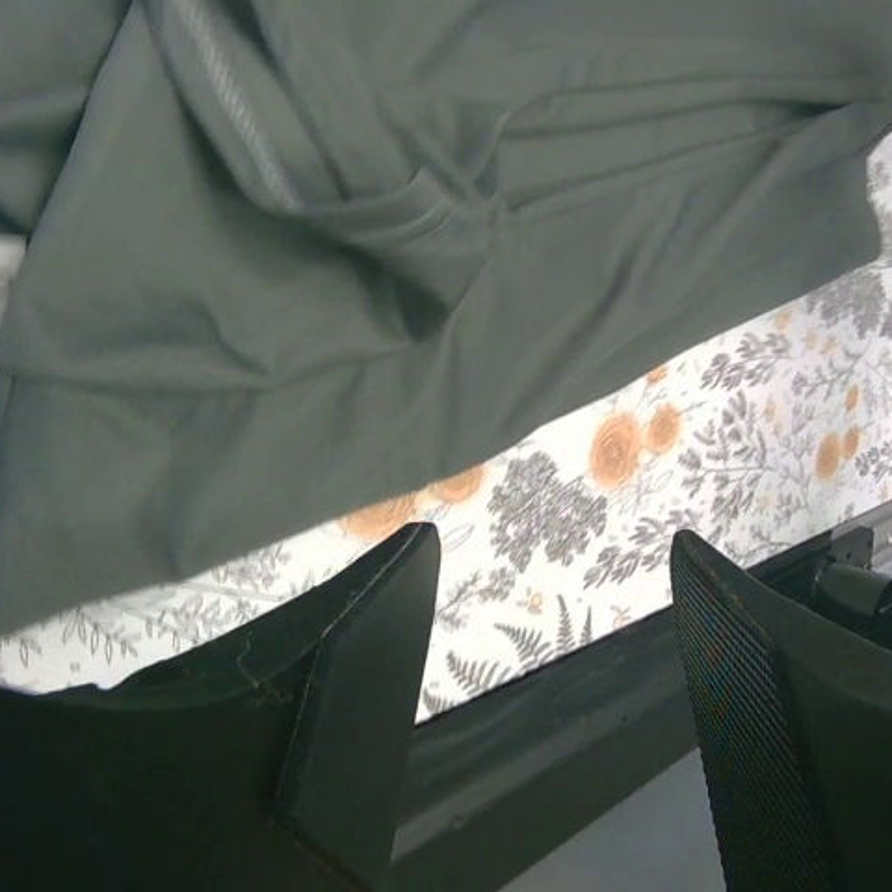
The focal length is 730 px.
1. What distance along the pointing axis separates the jaws from the grey cloth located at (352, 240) (m)?
The grey cloth: 0.12 m.
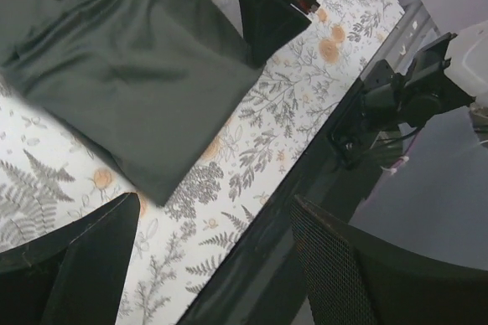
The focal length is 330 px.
2. What distance along the pointing axis separates the jaws from the grey cloth located at (112, 43) (m)?
The grey cloth located at (112, 43): 0.20 m.
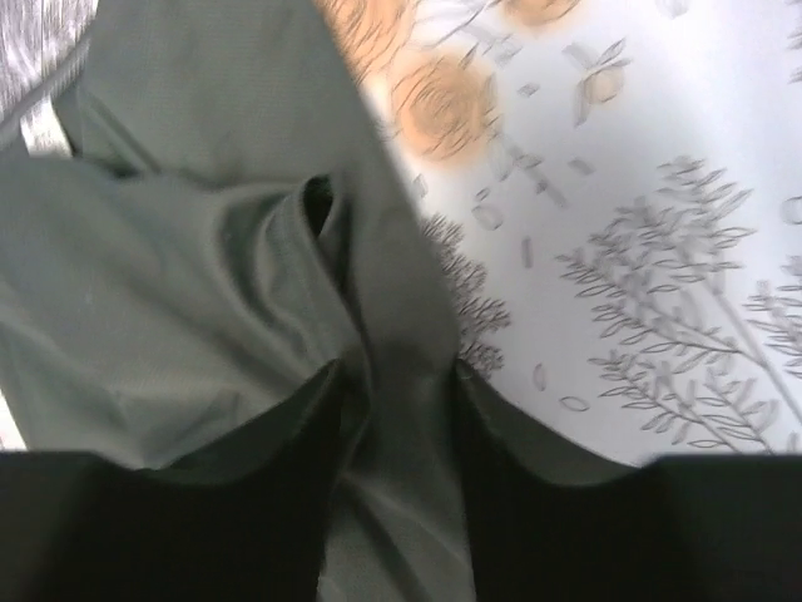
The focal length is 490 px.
3. What distance along the pointing axis separates the jaws from the grey cloth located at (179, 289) (m)?
The grey cloth: 0.03 m.
